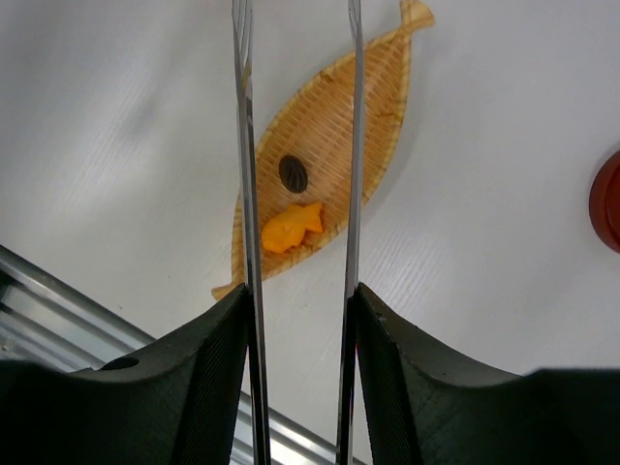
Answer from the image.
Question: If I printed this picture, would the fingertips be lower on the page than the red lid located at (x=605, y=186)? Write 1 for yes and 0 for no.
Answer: 1.

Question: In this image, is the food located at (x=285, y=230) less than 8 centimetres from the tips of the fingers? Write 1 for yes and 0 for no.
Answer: 0

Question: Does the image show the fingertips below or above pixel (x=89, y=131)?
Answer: The fingertips appear below pixel (x=89, y=131) in the image.

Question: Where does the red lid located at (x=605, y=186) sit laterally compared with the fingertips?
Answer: For the red lid located at (x=605, y=186): 27.2 centimetres right.

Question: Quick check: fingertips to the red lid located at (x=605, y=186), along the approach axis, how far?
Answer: About 17.1 centimetres.

